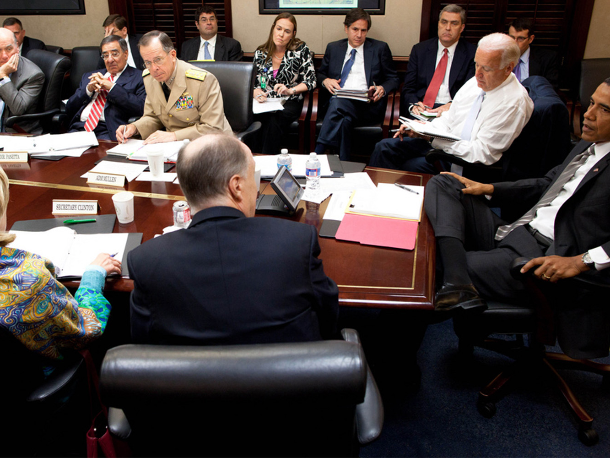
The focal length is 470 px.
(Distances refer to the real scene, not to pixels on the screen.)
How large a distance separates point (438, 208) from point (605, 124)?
0.67 m

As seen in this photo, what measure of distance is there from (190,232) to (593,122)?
158 cm

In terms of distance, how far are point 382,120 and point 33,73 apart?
2792 mm

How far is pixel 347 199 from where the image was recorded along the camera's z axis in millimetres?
2013

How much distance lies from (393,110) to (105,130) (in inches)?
86.7

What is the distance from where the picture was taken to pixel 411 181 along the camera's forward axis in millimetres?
2233

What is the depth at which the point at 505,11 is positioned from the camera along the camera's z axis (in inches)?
160

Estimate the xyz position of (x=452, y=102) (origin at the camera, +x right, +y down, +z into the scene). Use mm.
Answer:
(975, -834, 3103)

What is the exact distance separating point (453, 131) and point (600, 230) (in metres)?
1.45

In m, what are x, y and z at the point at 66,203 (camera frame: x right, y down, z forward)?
(-0.97, -0.11, 1.95)

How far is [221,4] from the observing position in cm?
463

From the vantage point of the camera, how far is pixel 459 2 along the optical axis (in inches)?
163

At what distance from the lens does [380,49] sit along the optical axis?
410 centimetres

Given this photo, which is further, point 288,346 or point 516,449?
point 516,449

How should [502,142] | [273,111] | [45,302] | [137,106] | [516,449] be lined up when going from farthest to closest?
[273,111] > [137,106] > [502,142] > [516,449] > [45,302]

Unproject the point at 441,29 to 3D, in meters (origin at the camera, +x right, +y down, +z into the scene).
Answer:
(1.12, -1.62, 3.84)

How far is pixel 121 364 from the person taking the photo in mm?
800

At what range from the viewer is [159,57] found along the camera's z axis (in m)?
2.76

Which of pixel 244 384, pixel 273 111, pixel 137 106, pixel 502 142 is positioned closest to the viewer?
pixel 244 384

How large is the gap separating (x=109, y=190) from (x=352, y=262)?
1.23 m

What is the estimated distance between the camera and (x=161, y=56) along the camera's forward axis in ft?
9.06

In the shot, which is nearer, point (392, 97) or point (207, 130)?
point (207, 130)
